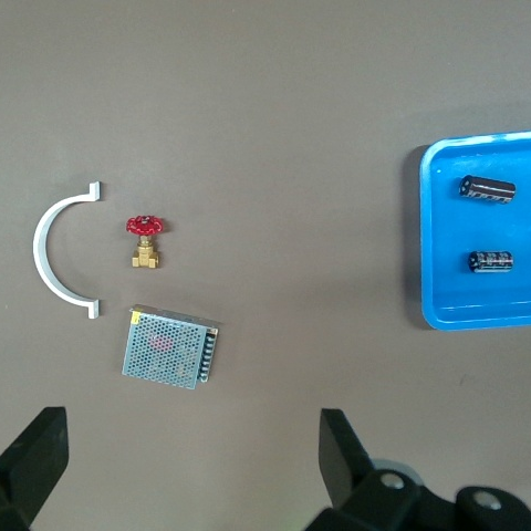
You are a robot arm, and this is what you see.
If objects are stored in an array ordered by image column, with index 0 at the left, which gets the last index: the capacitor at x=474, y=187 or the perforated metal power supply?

the capacitor

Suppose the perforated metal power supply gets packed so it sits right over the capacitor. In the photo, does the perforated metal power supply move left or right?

right

